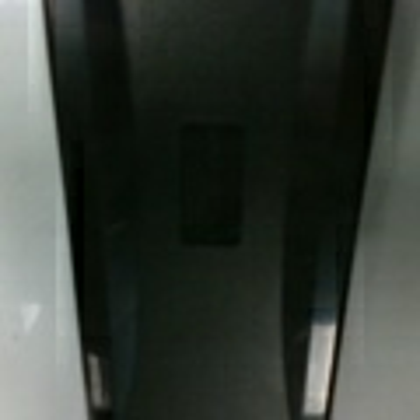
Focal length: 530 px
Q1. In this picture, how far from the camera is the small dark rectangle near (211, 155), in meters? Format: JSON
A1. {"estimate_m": 0.081}

